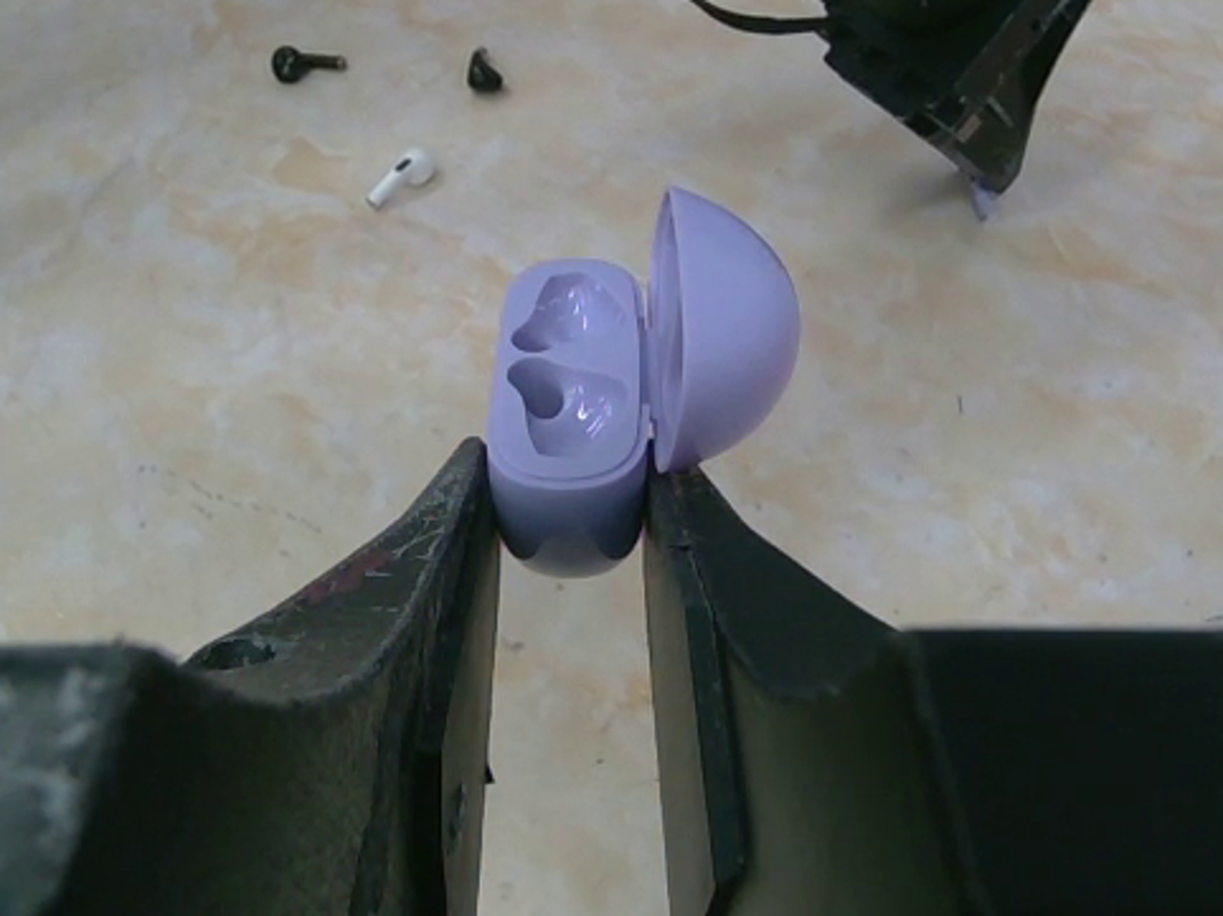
- From where the camera sits, is the tiny black earbud at (x=290, y=64) farther or closer than the lavender charging case at (x=605, y=374)?
[A] closer [B] farther
- [B]
- in the frame, does the lavender charging case at (x=605, y=374) sit left or right of the tiny black earbud at (x=290, y=64)?
[A] left [B] right
- [B]
- Horizontally in the photo, is the path from the lavender charging case at (x=605, y=374) to the white earbud at (x=414, y=171) to the right or to the left?
[A] left [B] right
- [A]
